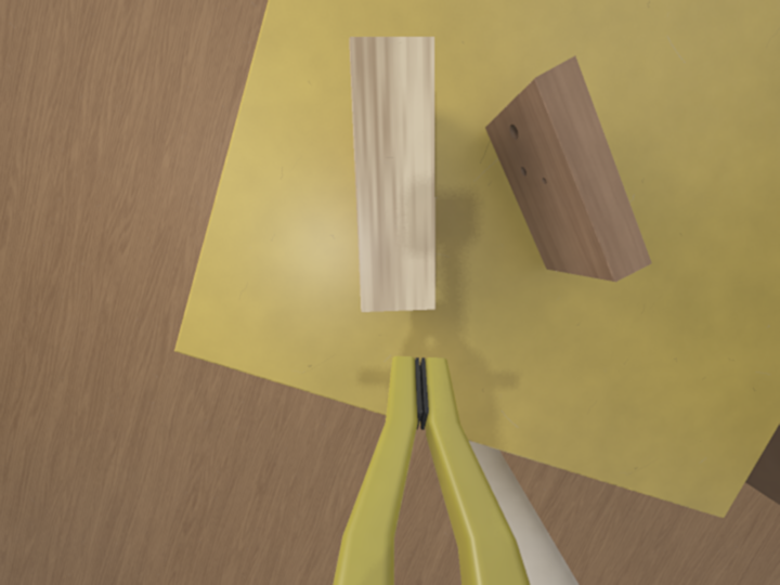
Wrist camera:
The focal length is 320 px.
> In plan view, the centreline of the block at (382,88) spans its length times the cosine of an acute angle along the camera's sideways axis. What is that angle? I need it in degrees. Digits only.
88
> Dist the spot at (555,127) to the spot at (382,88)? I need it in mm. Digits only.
89
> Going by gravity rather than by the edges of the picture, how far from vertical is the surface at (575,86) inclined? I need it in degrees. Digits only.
90
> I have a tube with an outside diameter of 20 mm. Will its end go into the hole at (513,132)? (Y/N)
N
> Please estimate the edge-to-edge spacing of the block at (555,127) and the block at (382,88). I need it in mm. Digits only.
51
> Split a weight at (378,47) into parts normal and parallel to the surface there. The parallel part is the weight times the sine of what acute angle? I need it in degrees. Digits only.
0
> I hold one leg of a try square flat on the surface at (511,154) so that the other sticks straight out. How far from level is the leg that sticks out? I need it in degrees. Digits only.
0
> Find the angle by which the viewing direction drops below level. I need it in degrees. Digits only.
80
